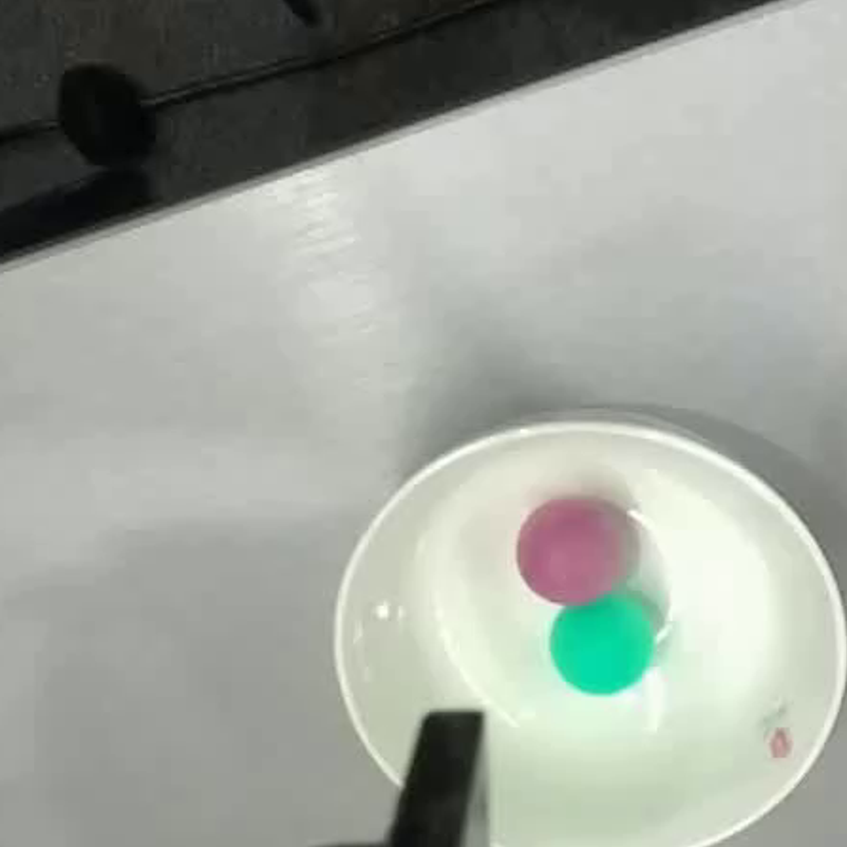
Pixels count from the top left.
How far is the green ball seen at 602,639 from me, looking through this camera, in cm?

roughly 51.9 cm

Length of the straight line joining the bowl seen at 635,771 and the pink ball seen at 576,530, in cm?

roughly 10.5 cm

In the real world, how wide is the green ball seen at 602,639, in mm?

roughly 40 mm

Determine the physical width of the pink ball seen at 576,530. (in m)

roughly 0.042 m

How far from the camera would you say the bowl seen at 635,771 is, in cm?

roughly 55.0 cm

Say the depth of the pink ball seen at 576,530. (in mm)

roughly 508 mm

